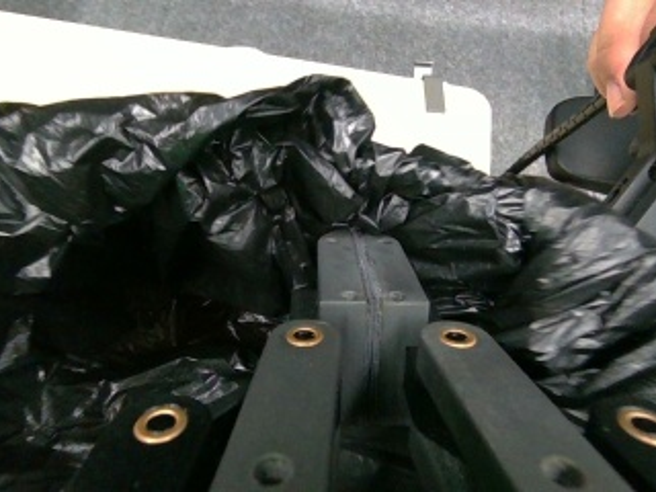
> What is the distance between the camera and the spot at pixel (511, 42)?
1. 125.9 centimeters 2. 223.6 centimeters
1
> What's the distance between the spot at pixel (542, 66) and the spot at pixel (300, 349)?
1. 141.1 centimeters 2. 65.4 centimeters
1
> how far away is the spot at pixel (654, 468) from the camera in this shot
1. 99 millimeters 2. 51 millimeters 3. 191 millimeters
2
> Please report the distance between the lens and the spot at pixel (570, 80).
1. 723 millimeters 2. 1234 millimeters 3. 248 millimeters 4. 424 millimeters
2
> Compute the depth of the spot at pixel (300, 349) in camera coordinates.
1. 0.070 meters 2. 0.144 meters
1
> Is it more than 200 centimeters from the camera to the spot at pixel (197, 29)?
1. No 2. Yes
1
